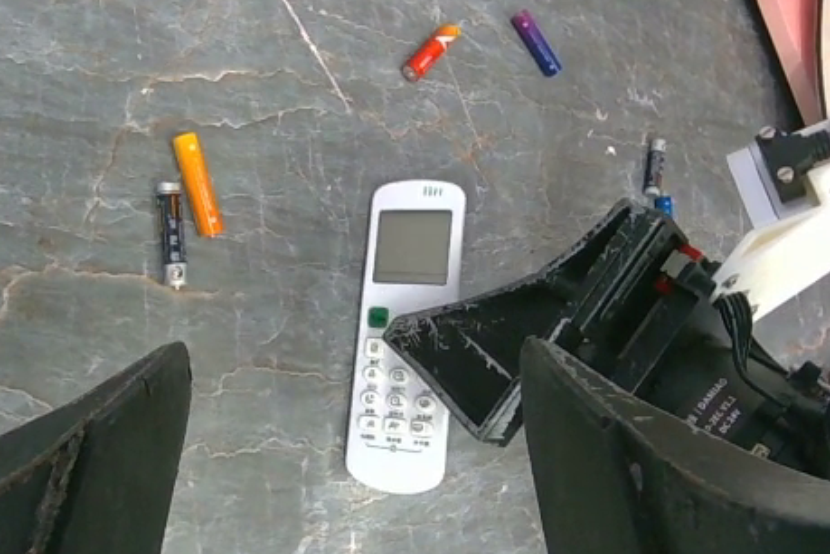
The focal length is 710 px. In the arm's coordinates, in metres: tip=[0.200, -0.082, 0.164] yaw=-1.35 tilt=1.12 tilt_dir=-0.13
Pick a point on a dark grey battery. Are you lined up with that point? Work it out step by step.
Dark grey battery: at (169, 207)
Going straight down, the gripper lands at: (124, 368)
Gap right in the image: about 0.011 m
Gap up in the image: about 0.064 m
Image right, in the arm's axes = (cos(yaw), sin(yaw)) = (cos(-1.35), sin(-1.35)) = (0.219, -0.976)
Image up, in the arm's axes = (-sin(yaw), cos(yaw)) = (0.976, 0.219)
Move = gap right * image right + gap up * image up = 0.011 * (0.219, -0.976) + 0.064 * (0.976, 0.219) = (0.065, 0.003) m
New position = tip + move = (0.200, -0.082) + (0.065, 0.003) = (0.265, -0.079) m
Length of the move = sqrt(0.065^2 + 0.003^2) = 0.065 m
Lined up (within 0.02 m)? 0.065 >= 0.02, so no
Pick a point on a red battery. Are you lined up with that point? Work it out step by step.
Red battery: at (434, 47)
Going straight down, the gripper lands at: (124, 368)
Gap right in the image: about 0.151 m
Gap up in the image: about 0.168 m
Image right, in the arm's axes = (cos(yaw), sin(yaw)) = (cos(-1.35), sin(-1.35)) = (0.219, -0.976)
Image up, in the arm's axes = (-sin(yaw), cos(yaw)) = (0.976, 0.219)
Move = gap right * image right + gap up * image up = 0.151 * (0.219, -0.976) + 0.168 * (0.976, 0.219) = (0.197, -0.111) m
New position = tip + move = (0.200, -0.082) + (0.197, -0.111) = (0.397, -0.193) m
Length of the move = sqrt(0.197^2 + (-0.111)^2) = 0.226 m
Lined up (within 0.02 m)? 0.226 >= 0.02, so no
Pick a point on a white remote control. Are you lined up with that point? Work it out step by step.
White remote control: at (398, 424)
Going straight down, the gripper lands at: (124, 368)
Gap right in the image: about 0.116 m
Gap up in the image: about -0.026 m
Image right, in the arm's axes = (cos(yaw), sin(yaw)) = (cos(-1.35), sin(-1.35)) = (0.219, -0.976)
Image up, in the arm's axes = (-sin(yaw), cos(yaw)) = (0.976, 0.219)
Move = gap right * image right + gap up * image up = 0.116 * (0.219, -0.976) + (-0.026) * (0.976, 0.219) = (0.000, -0.119) m
New position = tip + move = (0.200, -0.082) + (0.000, -0.119) = (0.200, -0.201) m
Length of the move = sqrt(0.000^2 + (-0.119)^2) = 0.119 m
Lined up (within 0.02 m)? 0.119 >= 0.02, so no
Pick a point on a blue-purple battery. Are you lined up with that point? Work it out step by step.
Blue-purple battery: at (527, 29)
Going straight down, the gripper lands at: (124, 368)
Gap right in the image: about 0.226 m
Gap up in the image: about 0.199 m
Image right, in the arm's axes = (cos(yaw), sin(yaw)) = (cos(-1.35), sin(-1.35)) = (0.219, -0.976)
Image up, in the arm's axes = (-sin(yaw), cos(yaw)) = (0.976, 0.219)
Move = gap right * image right + gap up * image up = 0.226 * (0.219, -0.976) + 0.199 * (0.976, 0.219) = (0.244, -0.177) m
New position = tip + move = (0.200, -0.082) + (0.244, -0.177) = (0.444, -0.259) m
Length of the move = sqrt(0.244^2 + (-0.177)^2) = 0.301 m
Lined up (within 0.02 m)? 0.301 >= 0.02, so no
